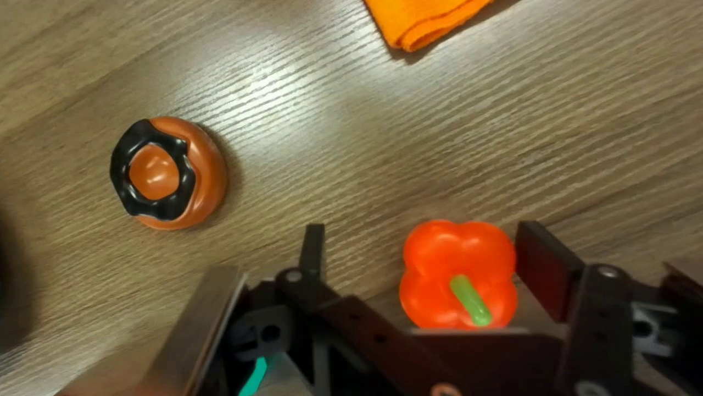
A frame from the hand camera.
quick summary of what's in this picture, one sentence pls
A black gripper is over a wood-grain surface with a toy-like red pepper near its jaws, a brown and black toy donut to the left, and a folded orange cloth at the top.
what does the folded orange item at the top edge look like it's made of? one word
Fabric
At what distance from the camera does the pepper at (456, 258) appear? (Unit: cm)
16.8
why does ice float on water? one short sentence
Ice is less dense than liquid water.
Between the point at (484, 140) and the pepper at (456, 258), how far is it? (Unit: cm)
7.1
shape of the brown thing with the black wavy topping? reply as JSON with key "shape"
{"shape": "round"}
